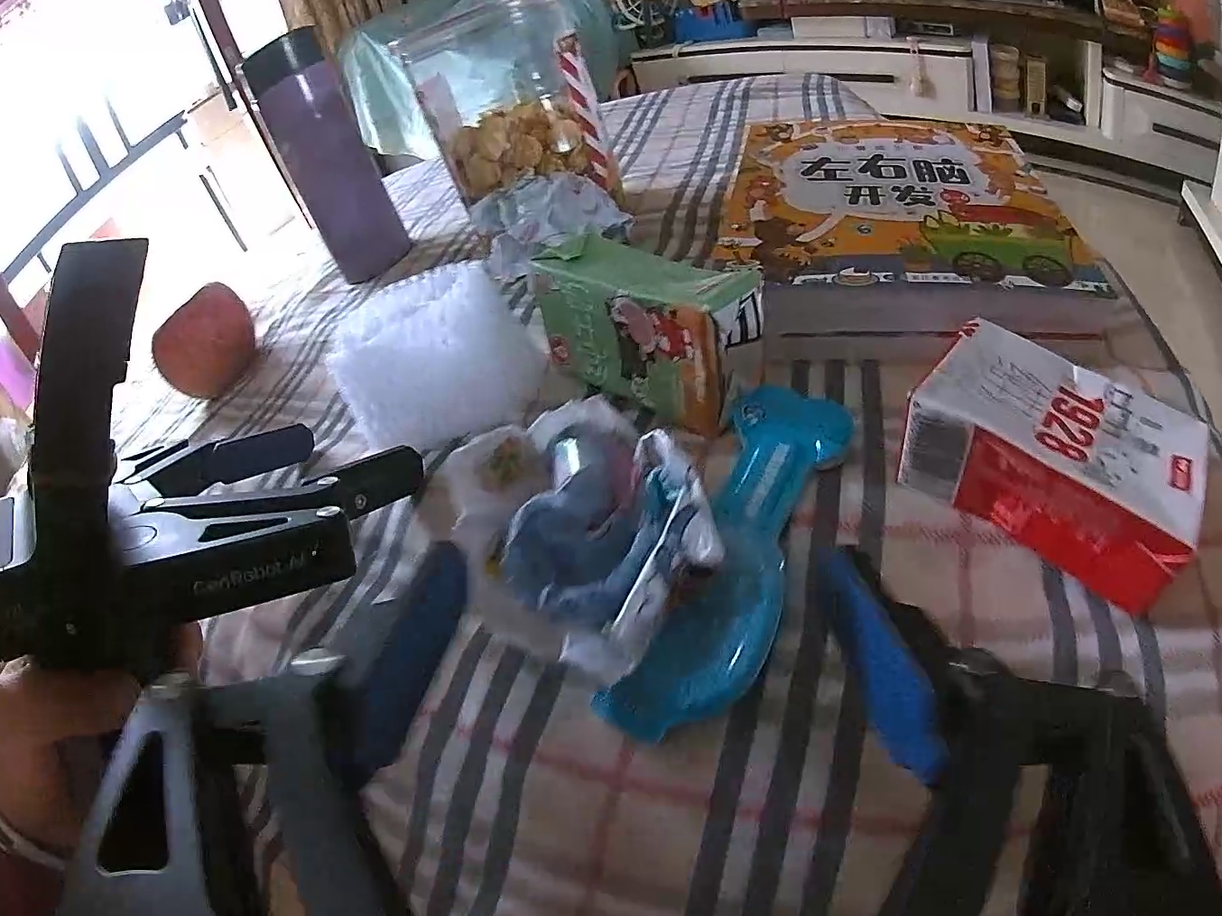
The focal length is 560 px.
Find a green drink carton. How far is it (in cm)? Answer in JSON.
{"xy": [646, 329], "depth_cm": 17.7}
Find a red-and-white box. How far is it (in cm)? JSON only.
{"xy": [1078, 464], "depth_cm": 9.8}
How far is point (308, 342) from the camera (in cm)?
33.1
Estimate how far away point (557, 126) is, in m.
0.265
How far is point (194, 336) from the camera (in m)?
0.308
